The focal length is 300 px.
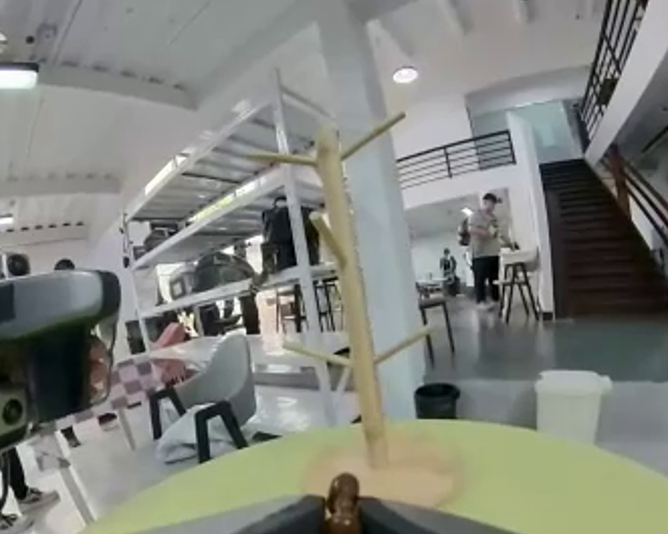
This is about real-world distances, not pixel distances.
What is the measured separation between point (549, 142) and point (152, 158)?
27.339 feet

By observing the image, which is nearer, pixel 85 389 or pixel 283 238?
pixel 85 389

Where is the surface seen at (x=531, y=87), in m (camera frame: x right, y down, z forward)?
(4.764, -4.739, 6.662)

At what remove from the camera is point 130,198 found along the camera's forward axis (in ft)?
13.139

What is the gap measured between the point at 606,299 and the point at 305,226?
11.887 feet

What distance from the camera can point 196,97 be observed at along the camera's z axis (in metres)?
2.743

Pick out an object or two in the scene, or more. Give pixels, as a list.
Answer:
- spoon (344, 514)

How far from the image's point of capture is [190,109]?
2733mm

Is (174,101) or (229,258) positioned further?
(174,101)

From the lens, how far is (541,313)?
3027 mm

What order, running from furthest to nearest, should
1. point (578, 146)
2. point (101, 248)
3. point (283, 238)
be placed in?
point (578, 146) → point (101, 248) → point (283, 238)

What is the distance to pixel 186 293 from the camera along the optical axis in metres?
2.221

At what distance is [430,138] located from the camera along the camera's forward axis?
7.686 meters

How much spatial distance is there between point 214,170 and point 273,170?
468mm

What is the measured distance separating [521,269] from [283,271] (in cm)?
286.3

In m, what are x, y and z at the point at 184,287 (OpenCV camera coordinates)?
(-1.145, 0.118, 2.233)

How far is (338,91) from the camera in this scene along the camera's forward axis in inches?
73.54

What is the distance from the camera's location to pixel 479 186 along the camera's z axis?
22.548ft
